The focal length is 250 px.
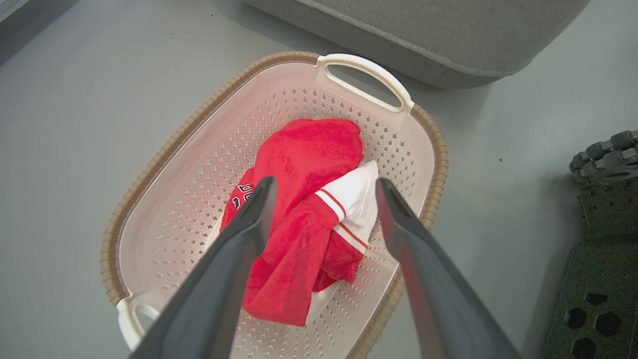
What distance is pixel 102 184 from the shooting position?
376 mm

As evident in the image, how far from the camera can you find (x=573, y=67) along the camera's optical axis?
49.2 centimetres

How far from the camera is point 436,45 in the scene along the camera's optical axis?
1.028 ft

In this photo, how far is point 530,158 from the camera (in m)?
0.417

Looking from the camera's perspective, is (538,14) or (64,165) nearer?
(538,14)

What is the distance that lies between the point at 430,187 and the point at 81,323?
0.481m

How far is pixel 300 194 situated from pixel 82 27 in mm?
618

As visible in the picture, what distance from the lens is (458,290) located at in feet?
0.197

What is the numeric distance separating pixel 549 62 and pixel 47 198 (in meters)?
0.959

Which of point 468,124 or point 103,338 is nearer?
point 103,338

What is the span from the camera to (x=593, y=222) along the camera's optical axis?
13.79 inches

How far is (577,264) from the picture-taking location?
325 millimetres

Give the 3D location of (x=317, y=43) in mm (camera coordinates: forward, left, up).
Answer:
(477, 3, 248)

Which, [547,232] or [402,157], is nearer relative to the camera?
[402,157]

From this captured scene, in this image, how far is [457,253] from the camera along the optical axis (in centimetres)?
36.1

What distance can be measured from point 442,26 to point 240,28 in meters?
0.386

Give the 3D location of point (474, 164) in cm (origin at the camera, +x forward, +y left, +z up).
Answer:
(41.0, -26.1, 1.1)
